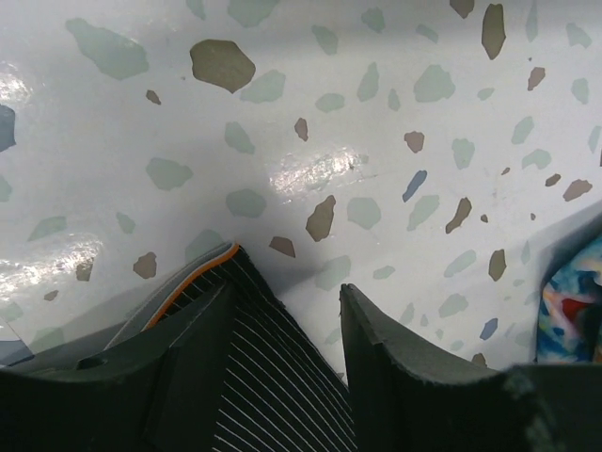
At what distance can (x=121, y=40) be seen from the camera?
0.111 metres

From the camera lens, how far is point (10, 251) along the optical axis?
122mm

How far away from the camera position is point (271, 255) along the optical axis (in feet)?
0.510

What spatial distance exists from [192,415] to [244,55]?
0.362ft

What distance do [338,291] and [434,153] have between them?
0.077 m

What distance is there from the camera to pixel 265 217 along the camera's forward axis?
148mm

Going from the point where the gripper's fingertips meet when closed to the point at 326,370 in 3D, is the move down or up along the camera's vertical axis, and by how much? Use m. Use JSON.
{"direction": "down", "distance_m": 0.048}

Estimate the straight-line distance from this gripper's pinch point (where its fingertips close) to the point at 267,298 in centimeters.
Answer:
1.6

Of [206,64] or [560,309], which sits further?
[560,309]

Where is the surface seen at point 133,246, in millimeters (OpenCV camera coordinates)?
(-64, 6, 135)

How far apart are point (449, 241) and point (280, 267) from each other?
3.50 inches

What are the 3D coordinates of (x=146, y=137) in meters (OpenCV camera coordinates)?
(-0.054, -0.031, 0.123)

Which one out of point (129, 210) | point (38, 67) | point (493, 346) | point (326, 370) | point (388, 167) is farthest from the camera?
point (493, 346)

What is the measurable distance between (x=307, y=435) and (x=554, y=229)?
0.181 m

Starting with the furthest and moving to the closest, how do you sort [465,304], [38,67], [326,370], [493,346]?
[493,346], [465,304], [326,370], [38,67]

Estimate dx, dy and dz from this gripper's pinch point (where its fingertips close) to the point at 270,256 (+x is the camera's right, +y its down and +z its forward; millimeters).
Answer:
(-7, -13, 7)

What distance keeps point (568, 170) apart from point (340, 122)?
0.139 metres

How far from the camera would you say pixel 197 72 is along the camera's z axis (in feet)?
0.397

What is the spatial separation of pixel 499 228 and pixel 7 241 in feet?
0.708

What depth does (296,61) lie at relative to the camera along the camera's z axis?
0.130 m

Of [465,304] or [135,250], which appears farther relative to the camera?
[465,304]

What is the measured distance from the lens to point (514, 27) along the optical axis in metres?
0.154

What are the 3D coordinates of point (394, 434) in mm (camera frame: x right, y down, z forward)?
(15, 35, 62)

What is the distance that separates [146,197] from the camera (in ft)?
0.427

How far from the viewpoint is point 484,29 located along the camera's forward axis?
5.90 inches

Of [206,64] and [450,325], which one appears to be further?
[450,325]

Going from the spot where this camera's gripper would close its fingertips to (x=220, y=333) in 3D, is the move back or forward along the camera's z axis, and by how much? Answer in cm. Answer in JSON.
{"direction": "back", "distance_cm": 3.2}
